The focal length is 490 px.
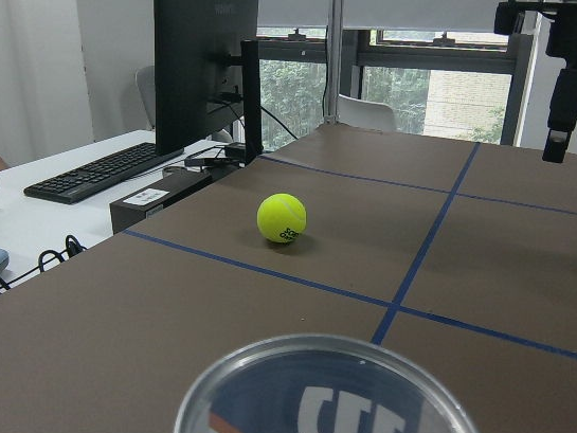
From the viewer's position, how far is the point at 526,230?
742 mm

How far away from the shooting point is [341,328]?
1.676 ft

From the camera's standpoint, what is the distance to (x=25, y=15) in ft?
6.768

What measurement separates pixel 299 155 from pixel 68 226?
493mm

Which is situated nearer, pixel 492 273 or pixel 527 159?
pixel 492 273

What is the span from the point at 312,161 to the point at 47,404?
733mm

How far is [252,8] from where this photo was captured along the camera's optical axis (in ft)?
3.981

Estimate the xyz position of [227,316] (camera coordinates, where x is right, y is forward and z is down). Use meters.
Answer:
(-0.066, 0.526, 0.106)

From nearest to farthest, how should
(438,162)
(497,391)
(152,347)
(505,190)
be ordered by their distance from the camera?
(497,391), (152,347), (505,190), (438,162)

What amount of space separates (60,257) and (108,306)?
235 millimetres

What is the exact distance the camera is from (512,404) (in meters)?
0.419

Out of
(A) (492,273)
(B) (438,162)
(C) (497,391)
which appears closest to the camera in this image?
(C) (497,391)

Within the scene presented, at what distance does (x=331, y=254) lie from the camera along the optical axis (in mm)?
659

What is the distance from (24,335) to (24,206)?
63.5cm

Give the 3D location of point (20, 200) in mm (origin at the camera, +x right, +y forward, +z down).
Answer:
(-584, 1063, -35)

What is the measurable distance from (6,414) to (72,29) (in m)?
1.999

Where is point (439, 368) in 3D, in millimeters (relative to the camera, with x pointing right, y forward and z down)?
(140, 459, 141)

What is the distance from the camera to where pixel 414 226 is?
746mm

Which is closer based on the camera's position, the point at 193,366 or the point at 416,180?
the point at 193,366

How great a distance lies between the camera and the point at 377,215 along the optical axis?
78.1cm

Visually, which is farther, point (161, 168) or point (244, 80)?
point (161, 168)

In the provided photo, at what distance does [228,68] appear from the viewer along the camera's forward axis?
44.65 inches

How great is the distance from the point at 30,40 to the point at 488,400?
231.2 centimetres
